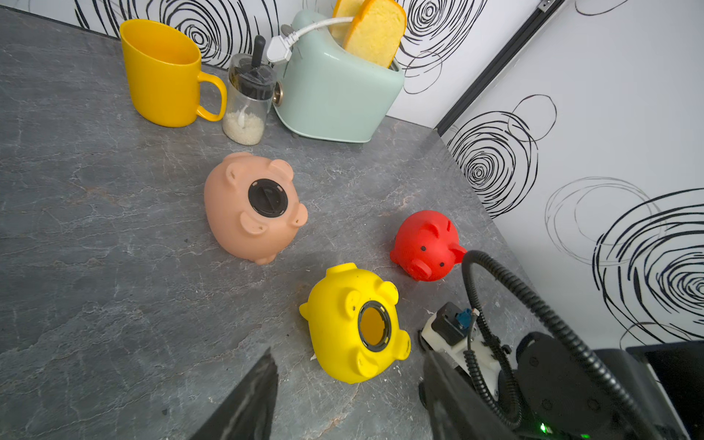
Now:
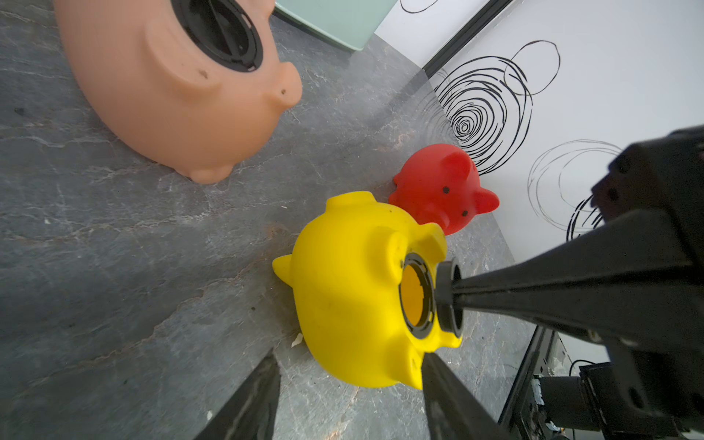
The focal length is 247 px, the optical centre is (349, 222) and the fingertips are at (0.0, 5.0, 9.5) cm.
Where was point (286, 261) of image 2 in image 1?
[305, 306]
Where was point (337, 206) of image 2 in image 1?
[331, 273]
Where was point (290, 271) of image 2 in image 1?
[307, 312]
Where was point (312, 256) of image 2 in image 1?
[313, 304]
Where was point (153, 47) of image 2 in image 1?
[242, 223]
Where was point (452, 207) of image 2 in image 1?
[430, 260]
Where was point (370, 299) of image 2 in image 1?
[339, 327]
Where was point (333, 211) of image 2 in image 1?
[329, 277]
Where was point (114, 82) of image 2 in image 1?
[226, 232]
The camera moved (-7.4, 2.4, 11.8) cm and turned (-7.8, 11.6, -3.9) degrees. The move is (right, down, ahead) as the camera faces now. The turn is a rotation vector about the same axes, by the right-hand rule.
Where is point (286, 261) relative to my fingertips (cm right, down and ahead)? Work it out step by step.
Match in image 1: (305, 306)
Lens distortion: small
With the camera's turn undone = (305, 306) rotated by (7.8, -11.6, 3.9) degrees = (249, 269)
Disparity in x = 249 − 286 = -37 px
Pixels from centre = 249 − 349 = -100 px
Depth = (focal length × move right − pixels from centre × move ahead) ÷ disparity = (247 × (-7.4) − (-100) × 11.8) ÷ (-37) = (-1827.8 − (-1180)) ÷ (-37) = -647.8 ÷ (-37) = 17.5 cm
Right of the camera ≈ -4.5 cm
Down from the camera ≈ 2.6 cm
Offset = (right, down, depth) − fingertips = (-4.5, 2.6, 17.5) − (0.0, 5.0, 9.5) = (-4.5, -2.4, 8.0) cm
Would the fingertips close on that exact spot? no
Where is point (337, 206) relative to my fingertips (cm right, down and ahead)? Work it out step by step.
Match in image 1: (331, 273)
Lens distortion: small
With the camera's turn undone = (331, 273) rotated by (7.8, -11.6, 3.9) degrees = (278, 237)
Disparity in x = 278 − 337 = -59 px
Pixels from centre = 278 − 349 = -71 px
Depth = (focal length × move right − pixels from centre × move ahead) ÷ disparity = (247 × (-7.4) − (-71) × 11.8) ÷ (-59) = (-1827.8 − (-837.8)) ÷ (-59) = -990 ÷ (-59) = 16.8 cm
Right of the camera = (x − centre x) × depth ÷ focal length = (337 − 349) × 16.8 ÷ 247 = -0.8 cm
Down from the camera = (y − centre y) × depth ÷ focal length = (206 − 222) × 16.8 ÷ 247 = -1.1 cm
Offset = (right, down, depth) − fingertips = (-0.8, -1.1, 16.8) − (0.0, 5.0, 9.5) = (-0.8, -6.1, 7.3) cm
Would the fingertips close on that exact spot? no
